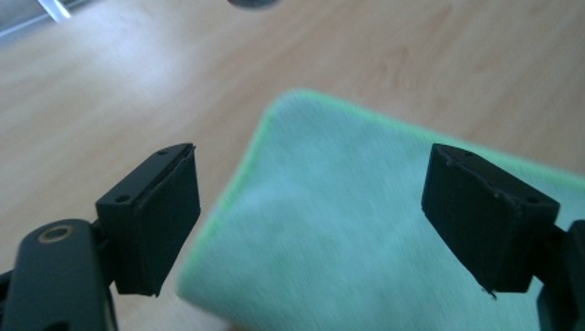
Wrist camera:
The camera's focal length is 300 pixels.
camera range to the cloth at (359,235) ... 15.2 cm
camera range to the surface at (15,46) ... 21.8 cm
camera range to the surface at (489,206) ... 7.4 cm
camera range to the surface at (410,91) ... 19.8 cm
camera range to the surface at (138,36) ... 22.3 cm
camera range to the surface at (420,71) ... 20.7 cm
